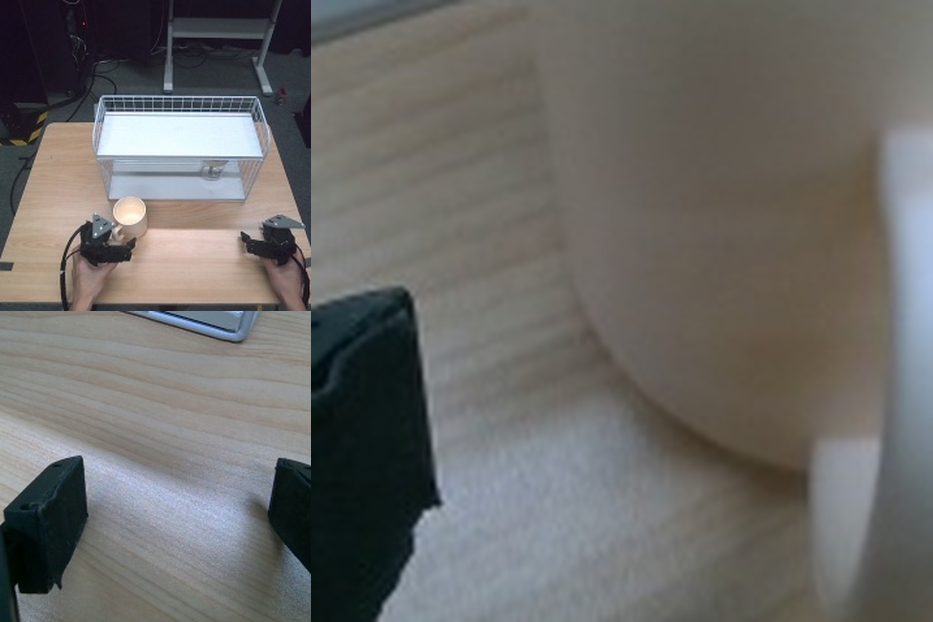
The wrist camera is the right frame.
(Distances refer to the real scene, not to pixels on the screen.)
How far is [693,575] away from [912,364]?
0.078 metres

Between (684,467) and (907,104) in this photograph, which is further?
(684,467)

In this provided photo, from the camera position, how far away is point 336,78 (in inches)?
6.99

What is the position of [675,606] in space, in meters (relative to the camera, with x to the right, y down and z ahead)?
(0.007, 0.038, 0.128)

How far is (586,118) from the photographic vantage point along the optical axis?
0.317ft

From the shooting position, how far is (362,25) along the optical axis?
182 mm

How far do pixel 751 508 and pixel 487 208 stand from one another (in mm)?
65

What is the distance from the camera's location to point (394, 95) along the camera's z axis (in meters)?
0.175

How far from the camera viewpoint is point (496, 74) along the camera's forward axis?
17.6 centimetres

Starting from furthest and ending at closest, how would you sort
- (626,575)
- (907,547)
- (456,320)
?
(456,320), (626,575), (907,547)

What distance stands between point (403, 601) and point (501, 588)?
0.012 m

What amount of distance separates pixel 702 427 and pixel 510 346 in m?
0.035

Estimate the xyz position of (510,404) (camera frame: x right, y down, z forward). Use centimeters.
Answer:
(-1.5, 1.3, 14.4)

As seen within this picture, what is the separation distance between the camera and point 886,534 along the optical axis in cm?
6.5

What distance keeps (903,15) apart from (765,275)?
0.116 ft

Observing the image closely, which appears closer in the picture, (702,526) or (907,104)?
(907,104)

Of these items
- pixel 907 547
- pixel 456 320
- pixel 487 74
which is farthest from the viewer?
pixel 487 74

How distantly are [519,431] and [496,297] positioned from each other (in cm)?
2.3

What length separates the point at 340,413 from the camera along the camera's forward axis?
0.264ft

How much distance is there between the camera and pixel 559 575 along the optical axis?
131mm

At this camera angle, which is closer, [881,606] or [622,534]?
[881,606]

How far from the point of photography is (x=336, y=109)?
0.570 feet

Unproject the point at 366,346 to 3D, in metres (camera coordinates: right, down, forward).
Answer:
(-0.020, 0.003, 0.084)
